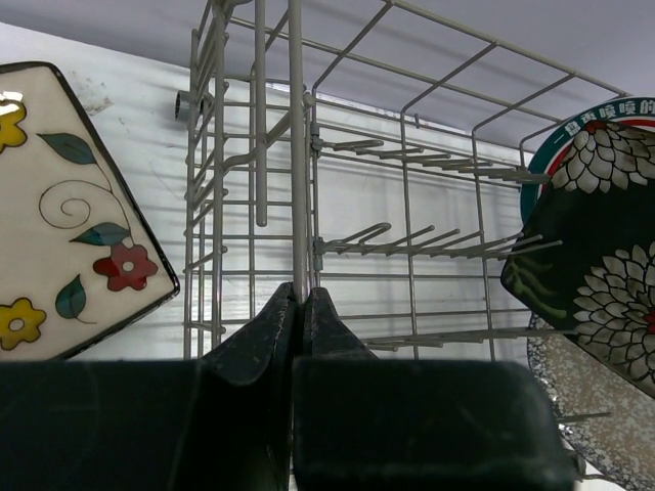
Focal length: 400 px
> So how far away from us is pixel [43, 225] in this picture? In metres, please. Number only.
0.294
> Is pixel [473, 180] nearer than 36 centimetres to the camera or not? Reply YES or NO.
NO
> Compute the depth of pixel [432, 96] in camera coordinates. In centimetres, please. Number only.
46.5
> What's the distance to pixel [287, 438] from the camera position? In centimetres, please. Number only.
9.8
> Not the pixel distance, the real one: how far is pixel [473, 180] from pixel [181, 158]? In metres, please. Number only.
0.360
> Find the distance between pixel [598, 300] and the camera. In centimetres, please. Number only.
37.1
